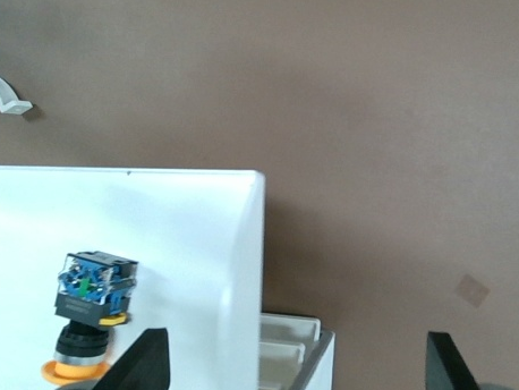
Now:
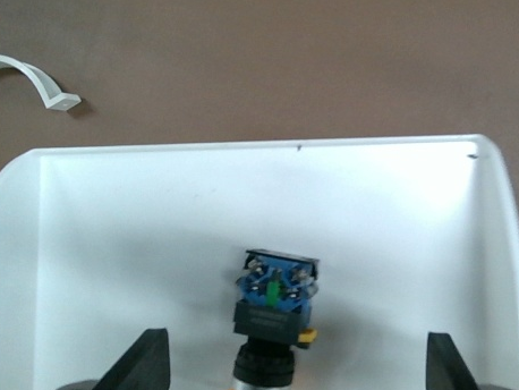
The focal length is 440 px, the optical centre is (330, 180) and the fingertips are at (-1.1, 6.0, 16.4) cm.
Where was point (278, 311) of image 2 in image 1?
[85, 300]
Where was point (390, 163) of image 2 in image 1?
[192, 188]
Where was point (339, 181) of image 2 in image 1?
[156, 201]
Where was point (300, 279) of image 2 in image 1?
[103, 277]
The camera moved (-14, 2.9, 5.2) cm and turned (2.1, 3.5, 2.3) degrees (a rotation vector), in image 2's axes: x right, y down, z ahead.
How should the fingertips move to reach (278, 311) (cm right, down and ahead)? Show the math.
Match in image 1: (85, 300)
Lens distortion: small
With the camera's turn undone = (85, 300) rotated by (-2.1, -3.5, -2.3) degrees = (51, 333)
Shift in x = 51 - 278 = -227 px
Pixels from centre = 51 - 330 = -279 px
Depth = (focal length × move right - pixels from centre × move ahead) / shift = (440 × (-14) - (-279) × 5.2) / (-227) = (-6160 - (-1450.8)) / (-227) = -4709.2 / (-227) = 20.7 cm
Right of the camera = (x - centre x) × depth / focal length = (278 - 330) × 20.7 / 440 = -2.4 cm
Down from the camera = (y - centre y) × depth / focal length = (311 - 180) × 20.7 / 440 = 6.2 cm
Offset = (right, down, depth) - fingertips = (-2.4, 6.2, 20.7) - (-1.1, 6.0, 16.4) = (-1.3, 0.2, 4.3) cm
If I closed now, would that point be between the fingertips? no
